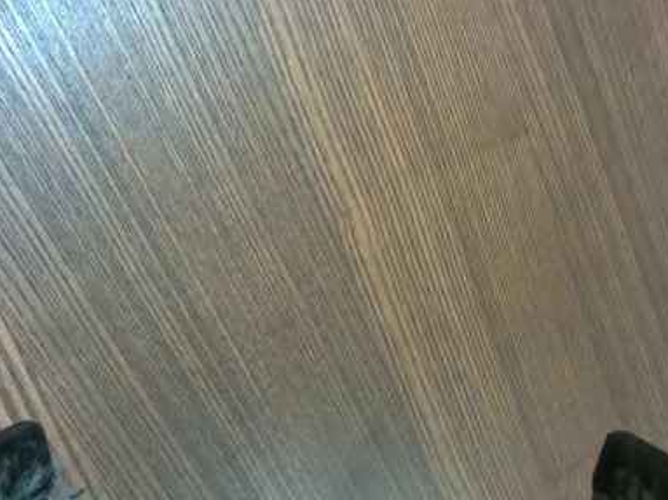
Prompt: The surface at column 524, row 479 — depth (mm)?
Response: 269

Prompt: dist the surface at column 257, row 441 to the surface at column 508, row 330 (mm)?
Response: 123

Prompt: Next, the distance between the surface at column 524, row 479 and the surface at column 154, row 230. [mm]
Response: 206

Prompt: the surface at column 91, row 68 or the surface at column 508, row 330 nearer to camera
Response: surface at column 91, row 68

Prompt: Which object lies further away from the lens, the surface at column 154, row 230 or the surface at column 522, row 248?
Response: surface at column 522, row 248

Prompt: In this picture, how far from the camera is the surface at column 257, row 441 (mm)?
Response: 220

